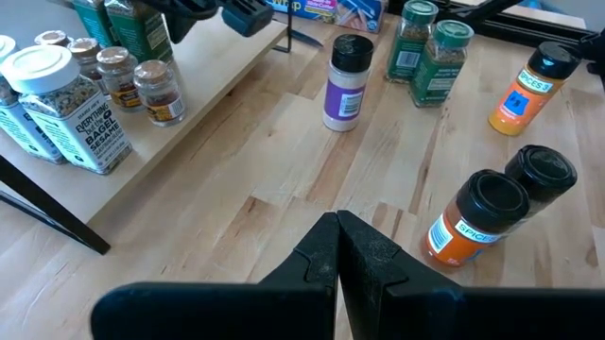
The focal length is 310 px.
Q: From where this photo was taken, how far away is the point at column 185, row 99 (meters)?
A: 0.362 m.
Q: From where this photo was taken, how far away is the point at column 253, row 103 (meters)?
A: 0.434 m.
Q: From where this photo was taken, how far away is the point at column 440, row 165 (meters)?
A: 0.378 m.
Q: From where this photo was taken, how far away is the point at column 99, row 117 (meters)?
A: 0.260 m.
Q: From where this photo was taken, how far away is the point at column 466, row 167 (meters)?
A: 0.378 m.
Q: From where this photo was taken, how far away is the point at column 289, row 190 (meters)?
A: 0.345 m.
